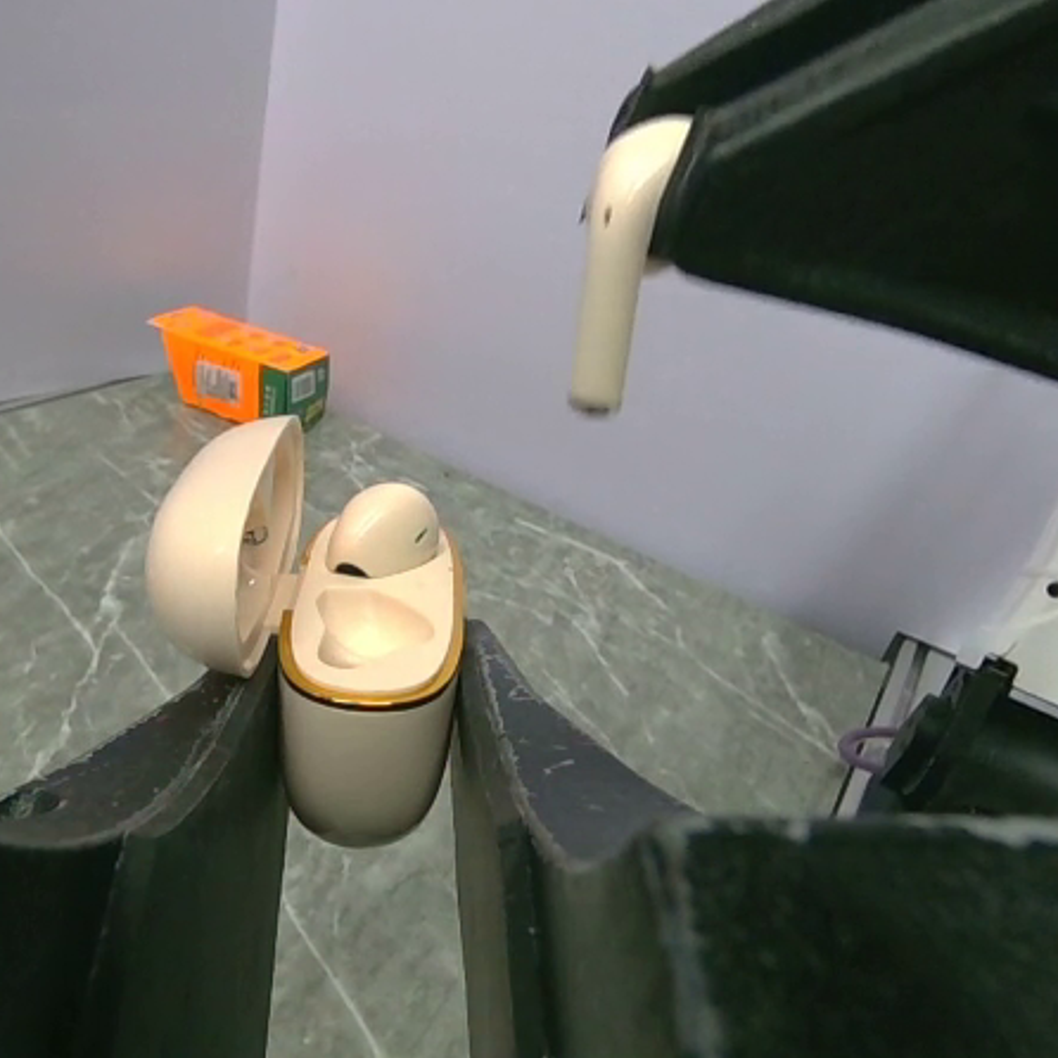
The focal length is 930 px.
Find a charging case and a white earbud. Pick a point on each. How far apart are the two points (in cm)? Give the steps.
Charging case: pixel (368, 646), depth ≈ 11.4 cm
White earbud: pixel (639, 164), depth ≈ 9.5 cm
Offset across the image ≈ 5.9 cm
Depth offset = 11.4 − 9.5 = 1.9 cm
Total distance = √(offset across the image² + depth offset²) = √(5.9² + 1.9²) = 6.2 cm
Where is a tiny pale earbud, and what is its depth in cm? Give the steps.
Position in the image: (385, 534)
Edges: (333, 530), (437, 530)
Size in pixels = 437 − 333 = 104 px
Actual size ≈ 1.5 cm
Distance = focal length × actual size ÷ size in pixels = 930 × 1.5 ÷ 104 = 13.4 cm
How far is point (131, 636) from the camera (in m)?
0.574
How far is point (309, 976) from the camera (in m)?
0.398
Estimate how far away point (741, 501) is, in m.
0.766
